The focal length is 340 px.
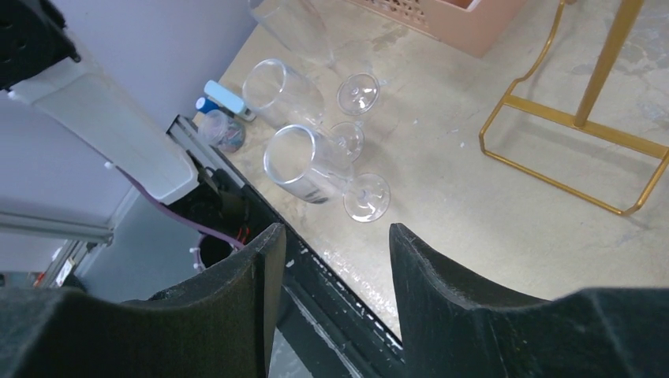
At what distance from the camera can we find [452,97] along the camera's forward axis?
1.451 feet

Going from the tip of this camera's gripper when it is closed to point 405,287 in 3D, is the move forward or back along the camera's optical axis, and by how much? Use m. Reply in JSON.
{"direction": "back", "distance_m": 0.037}

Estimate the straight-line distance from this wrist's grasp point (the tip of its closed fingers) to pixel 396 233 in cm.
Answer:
2.9

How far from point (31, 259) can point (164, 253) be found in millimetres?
446

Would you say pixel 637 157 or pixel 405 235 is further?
pixel 637 157

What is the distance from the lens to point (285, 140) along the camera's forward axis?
0.328 metres

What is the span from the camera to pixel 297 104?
357 mm

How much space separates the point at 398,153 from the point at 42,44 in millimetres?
367

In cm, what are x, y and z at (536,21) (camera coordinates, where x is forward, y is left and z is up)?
(41.4, -23.8, 21.2)

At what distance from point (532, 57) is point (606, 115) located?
10.6cm

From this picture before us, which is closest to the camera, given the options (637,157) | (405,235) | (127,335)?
(127,335)

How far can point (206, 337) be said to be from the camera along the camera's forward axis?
6.2 cm

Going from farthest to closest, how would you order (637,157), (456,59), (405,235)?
(456,59) → (637,157) → (405,235)

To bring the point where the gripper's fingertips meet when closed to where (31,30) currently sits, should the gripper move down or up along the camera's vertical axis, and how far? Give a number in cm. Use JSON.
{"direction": "up", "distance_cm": 13.0}

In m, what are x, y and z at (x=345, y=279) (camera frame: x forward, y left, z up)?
(0.452, -0.007, -0.113)

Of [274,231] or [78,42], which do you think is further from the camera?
[78,42]

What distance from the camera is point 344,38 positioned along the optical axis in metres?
0.551

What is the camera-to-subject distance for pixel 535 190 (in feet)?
1.221

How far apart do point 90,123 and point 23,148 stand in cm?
40.1

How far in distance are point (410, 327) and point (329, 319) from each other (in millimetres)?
363

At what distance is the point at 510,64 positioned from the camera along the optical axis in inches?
16.38

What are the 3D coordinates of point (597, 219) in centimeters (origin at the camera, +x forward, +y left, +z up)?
(34.0, -25.8, -2.5)

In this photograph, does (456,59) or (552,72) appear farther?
(456,59)

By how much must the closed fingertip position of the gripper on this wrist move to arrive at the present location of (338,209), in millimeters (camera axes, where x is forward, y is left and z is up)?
(333, 1, -5)

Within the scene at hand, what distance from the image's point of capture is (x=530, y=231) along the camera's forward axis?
36.5 cm

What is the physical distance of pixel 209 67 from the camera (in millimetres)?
689

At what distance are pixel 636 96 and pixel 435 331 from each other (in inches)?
16.25
